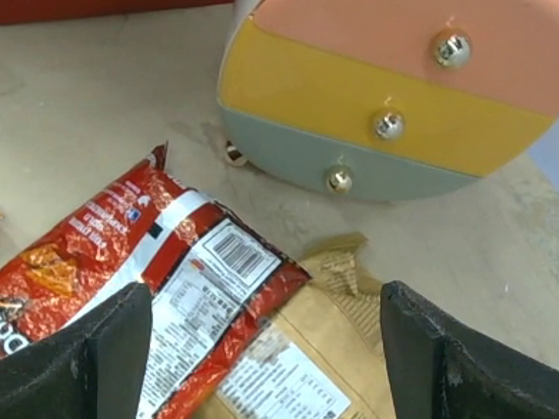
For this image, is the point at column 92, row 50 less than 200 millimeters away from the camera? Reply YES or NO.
NO

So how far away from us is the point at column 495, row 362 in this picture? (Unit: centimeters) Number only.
9

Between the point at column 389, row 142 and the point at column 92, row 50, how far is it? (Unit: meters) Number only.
0.27

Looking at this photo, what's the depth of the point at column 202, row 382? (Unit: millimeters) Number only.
364

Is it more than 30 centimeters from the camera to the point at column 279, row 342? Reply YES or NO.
YES

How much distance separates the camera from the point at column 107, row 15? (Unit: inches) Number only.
20

